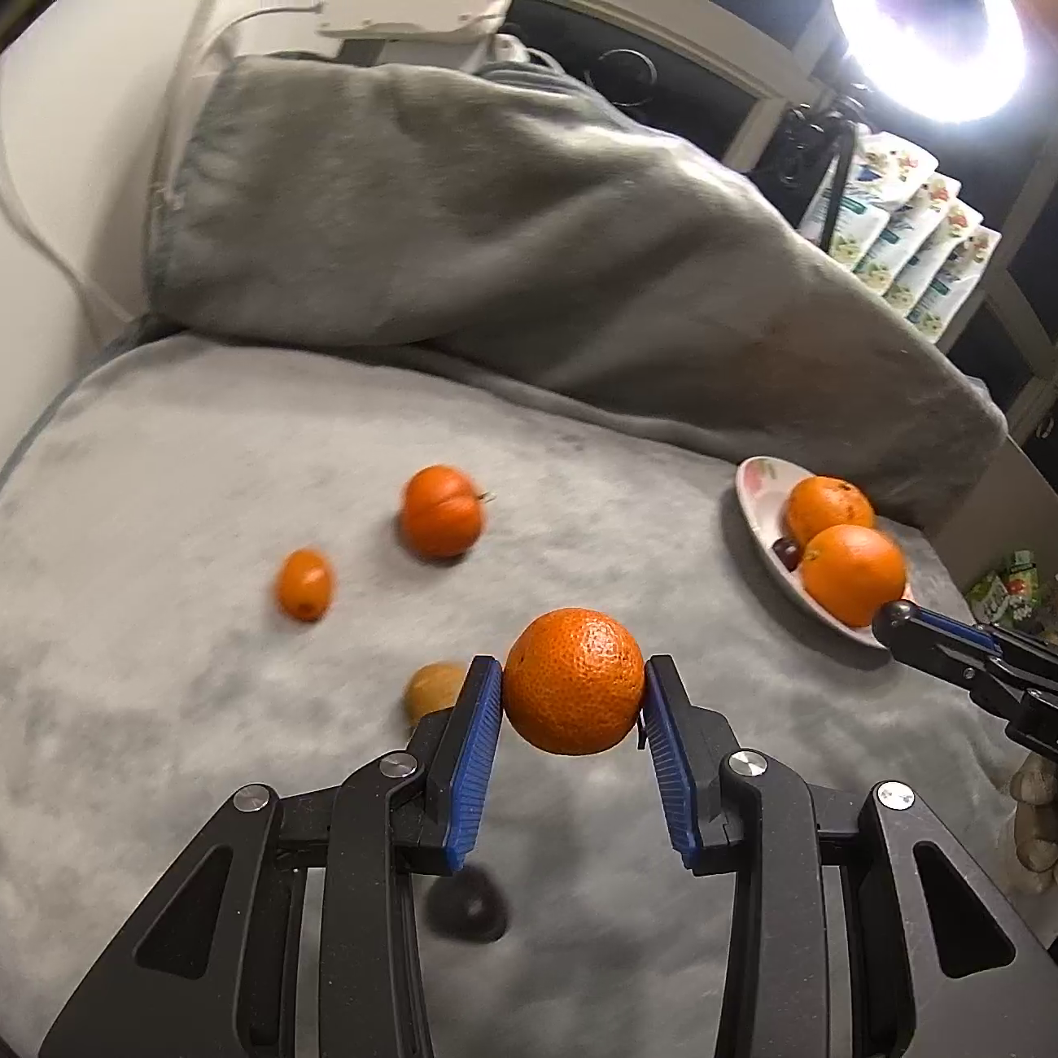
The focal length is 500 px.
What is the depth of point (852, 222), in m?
0.43
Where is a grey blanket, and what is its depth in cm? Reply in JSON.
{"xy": [175, 487], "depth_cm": 17.8}
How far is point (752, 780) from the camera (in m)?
0.07
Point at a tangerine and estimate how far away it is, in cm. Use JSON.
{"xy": [441, 512], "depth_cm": 20.6}
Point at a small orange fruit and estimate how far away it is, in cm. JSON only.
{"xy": [304, 583], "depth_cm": 16.9}
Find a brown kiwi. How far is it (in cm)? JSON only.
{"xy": [432, 688], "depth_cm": 16.1}
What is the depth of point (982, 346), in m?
1.18
